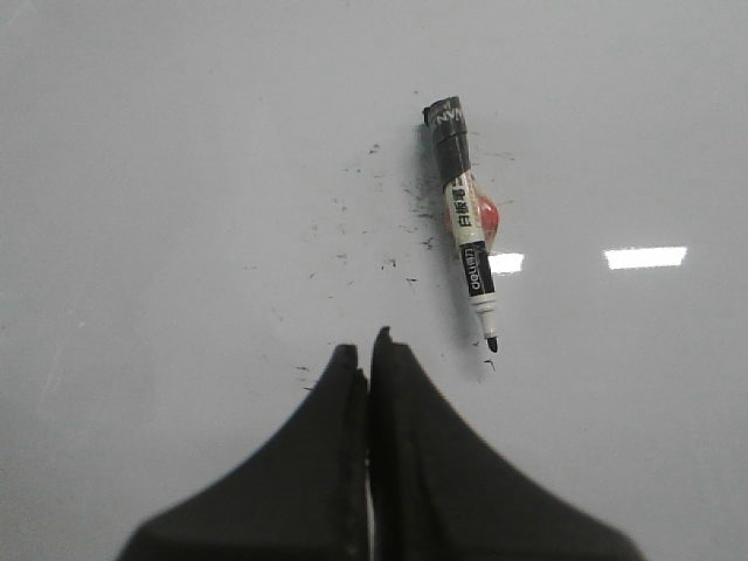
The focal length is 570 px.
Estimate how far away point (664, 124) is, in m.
0.320
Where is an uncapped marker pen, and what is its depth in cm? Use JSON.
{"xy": [465, 226], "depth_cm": 30.0}
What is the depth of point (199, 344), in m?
0.336
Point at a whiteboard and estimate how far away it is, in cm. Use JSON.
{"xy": [152, 174], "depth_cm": 35.0}
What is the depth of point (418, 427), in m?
0.085
